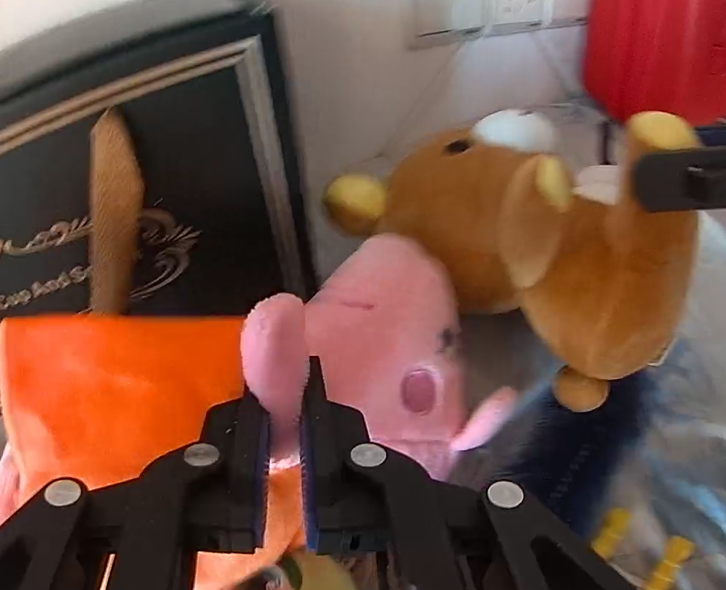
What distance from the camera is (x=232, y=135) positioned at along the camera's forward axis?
0.15m

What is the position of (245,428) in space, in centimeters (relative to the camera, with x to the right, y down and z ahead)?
(-2.3, 2.7, 8.5)

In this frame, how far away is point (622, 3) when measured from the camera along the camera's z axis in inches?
11.85

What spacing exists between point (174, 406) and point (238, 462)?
36mm

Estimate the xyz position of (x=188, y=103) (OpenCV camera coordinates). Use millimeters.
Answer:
(-57, -64, 129)

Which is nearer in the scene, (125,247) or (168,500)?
(168,500)

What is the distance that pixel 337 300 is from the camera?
147mm

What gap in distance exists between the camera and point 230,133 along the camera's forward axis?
145mm

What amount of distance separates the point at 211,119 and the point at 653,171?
0.15 metres

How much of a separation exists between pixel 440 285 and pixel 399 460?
0.10 m

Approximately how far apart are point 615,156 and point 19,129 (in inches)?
16.63

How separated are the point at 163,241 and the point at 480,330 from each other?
0.16 meters

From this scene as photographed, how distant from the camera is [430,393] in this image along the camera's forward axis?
0.14 metres

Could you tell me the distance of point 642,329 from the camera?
136 millimetres

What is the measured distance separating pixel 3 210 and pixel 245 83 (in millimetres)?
100

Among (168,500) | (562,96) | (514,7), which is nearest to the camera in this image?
(168,500)

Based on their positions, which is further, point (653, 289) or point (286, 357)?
point (653, 289)

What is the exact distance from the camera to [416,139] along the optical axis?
1.182 ft

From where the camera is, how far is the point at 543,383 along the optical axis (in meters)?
0.21

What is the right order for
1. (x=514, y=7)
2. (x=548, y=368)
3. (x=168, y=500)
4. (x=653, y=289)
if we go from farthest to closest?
(x=514, y=7), (x=548, y=368), (x=653, y=289), (x=168, y=500)

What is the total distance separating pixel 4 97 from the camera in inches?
3.79

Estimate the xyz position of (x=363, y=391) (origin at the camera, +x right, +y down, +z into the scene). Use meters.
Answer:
(0.001, 0.029, 0.133)

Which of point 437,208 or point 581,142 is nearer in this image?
point 437,208
